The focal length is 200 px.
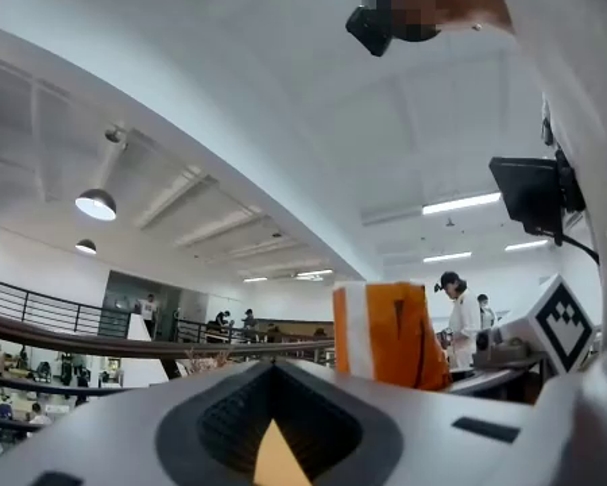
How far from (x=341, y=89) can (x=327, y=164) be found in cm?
98.8

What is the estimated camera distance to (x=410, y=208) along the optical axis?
3.676 metres

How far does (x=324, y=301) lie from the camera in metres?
5.262

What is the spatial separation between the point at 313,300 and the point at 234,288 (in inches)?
90.65

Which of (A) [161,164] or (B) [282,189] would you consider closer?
(B) [282,189]

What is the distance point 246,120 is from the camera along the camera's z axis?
130.5 cm

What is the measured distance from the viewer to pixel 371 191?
11.087 feet

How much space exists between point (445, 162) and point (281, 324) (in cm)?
490.4

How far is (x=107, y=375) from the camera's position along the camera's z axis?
2651 mm

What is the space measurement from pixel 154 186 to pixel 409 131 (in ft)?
13.573

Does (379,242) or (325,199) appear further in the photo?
(379,242)

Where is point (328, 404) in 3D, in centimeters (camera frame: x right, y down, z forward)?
(1.2, 6.0, 6.3)

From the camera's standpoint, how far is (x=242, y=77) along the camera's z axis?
1437 millimetres

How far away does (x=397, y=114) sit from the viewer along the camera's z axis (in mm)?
2167

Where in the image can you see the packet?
(385, 336)

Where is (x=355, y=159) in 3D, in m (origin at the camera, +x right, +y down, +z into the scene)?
(0.753, -1.175, 2.825)

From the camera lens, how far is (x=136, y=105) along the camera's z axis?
61.8cm
